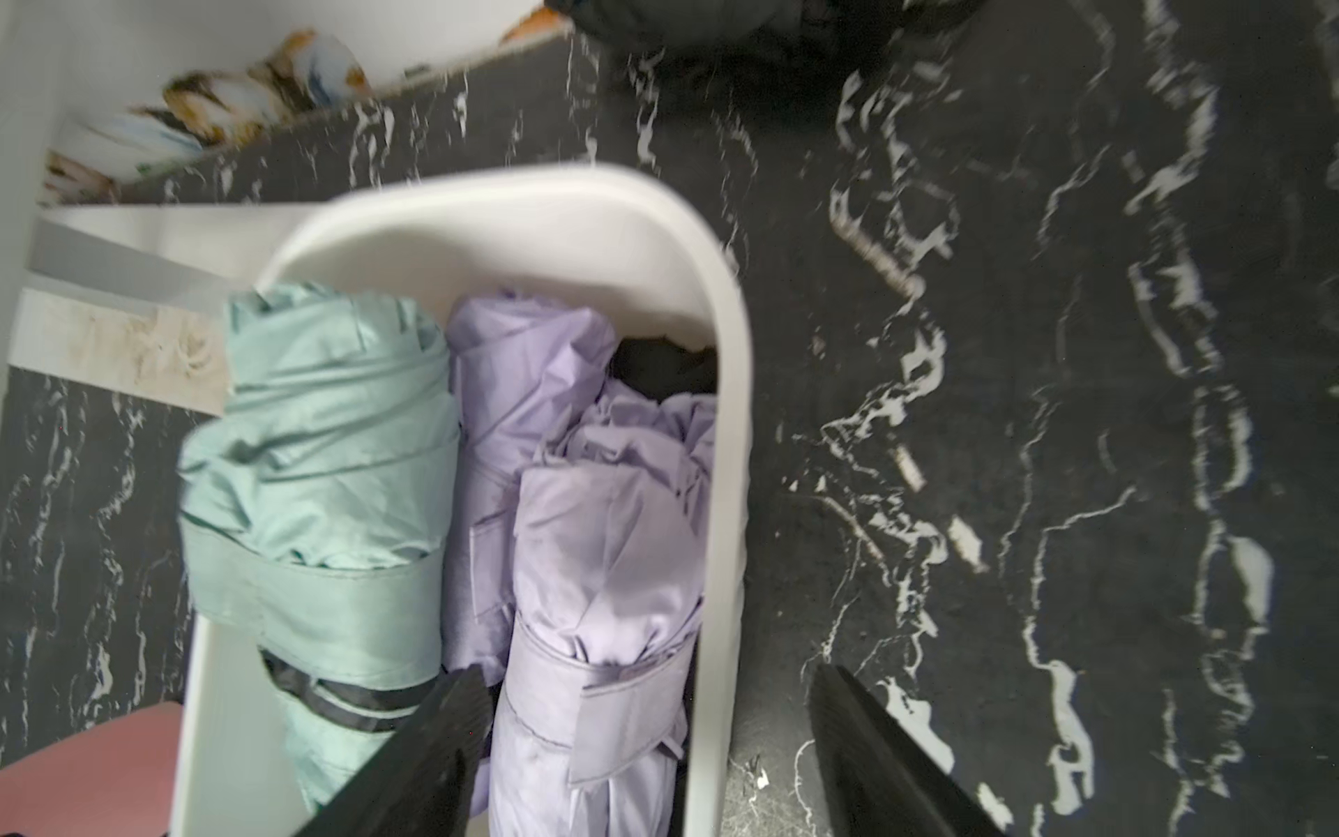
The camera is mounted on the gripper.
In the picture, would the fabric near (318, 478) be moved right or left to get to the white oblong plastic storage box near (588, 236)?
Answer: right
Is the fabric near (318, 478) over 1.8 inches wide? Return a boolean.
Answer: true
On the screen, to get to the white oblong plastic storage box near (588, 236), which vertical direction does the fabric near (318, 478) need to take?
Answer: up
